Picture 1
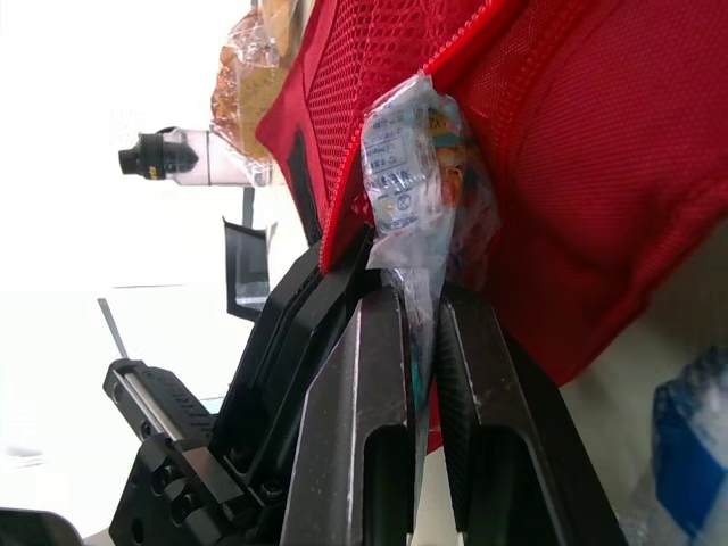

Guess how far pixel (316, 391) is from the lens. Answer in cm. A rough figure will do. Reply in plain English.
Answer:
The distance from the camera to pixel (316, 391) comes out to 7 cm.
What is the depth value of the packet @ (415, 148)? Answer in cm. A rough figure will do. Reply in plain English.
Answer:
Seen from the camera, the packet @ (415, 148) lies at a depth of 8 cm.
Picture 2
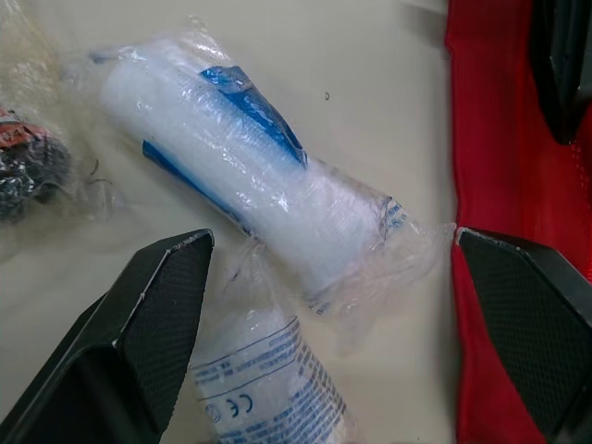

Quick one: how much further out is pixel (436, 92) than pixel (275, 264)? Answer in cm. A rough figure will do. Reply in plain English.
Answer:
The additional distance from the camera to pixel (436, 92), beyond pixel (275, 264), is 5 cm.
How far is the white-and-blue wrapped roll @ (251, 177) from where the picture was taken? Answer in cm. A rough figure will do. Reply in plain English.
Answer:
Seen from the camera, the white-and-blue wrapped roll @ (251, 177) lies at a depth of 10 cm.
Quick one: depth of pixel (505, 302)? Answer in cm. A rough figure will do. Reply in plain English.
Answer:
Pixel (505, 302) has a depth from the camera of 8 cm.
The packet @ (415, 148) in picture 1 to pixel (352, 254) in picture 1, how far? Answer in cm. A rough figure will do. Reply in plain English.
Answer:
The packet @ (415, 148) in picture 1 and pixel (352, 254) in picture 1 are 3 cm apart.
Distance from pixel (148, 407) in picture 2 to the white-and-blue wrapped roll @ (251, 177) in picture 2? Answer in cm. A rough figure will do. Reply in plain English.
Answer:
The white-and-blue wrapped roll @ (251, 177) in picture 2 and pixel (148, 407) in picture 2 sit about 6 cm from each other.
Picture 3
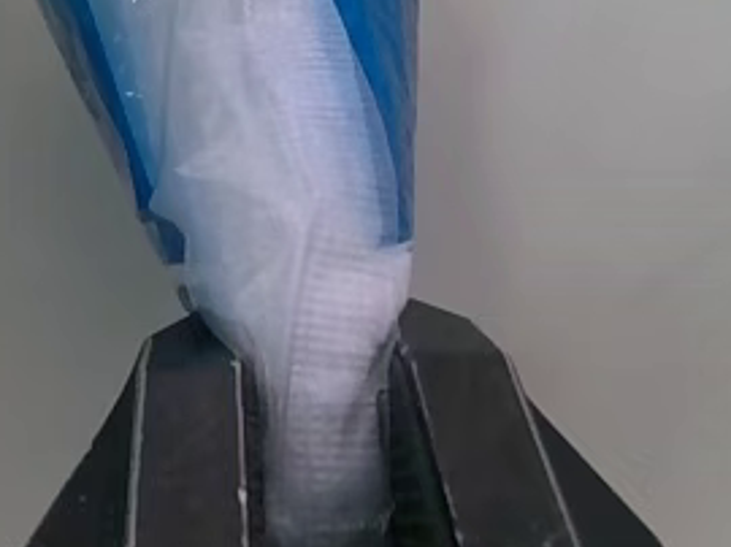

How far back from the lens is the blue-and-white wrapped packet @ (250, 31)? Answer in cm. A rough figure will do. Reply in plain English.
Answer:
The blue-and-white wrapped packet @ (250, 31) has a depth from the camera of 9 cm.
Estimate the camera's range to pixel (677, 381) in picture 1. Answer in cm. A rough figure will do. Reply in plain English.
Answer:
Pixel (677, 381) in picture 1 has a depth from the camera of 7 cm.
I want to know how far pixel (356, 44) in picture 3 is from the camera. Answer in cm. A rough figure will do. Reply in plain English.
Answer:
Seen from the camera, pixel (356, 44) in picture 3 lies at a depth of 9 cm.
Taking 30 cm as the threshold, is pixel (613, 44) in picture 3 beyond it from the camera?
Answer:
Nope.
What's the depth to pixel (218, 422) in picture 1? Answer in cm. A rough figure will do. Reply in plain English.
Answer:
The distance between the lens and pixel (218, 422) in picture 1 is 11 cm.
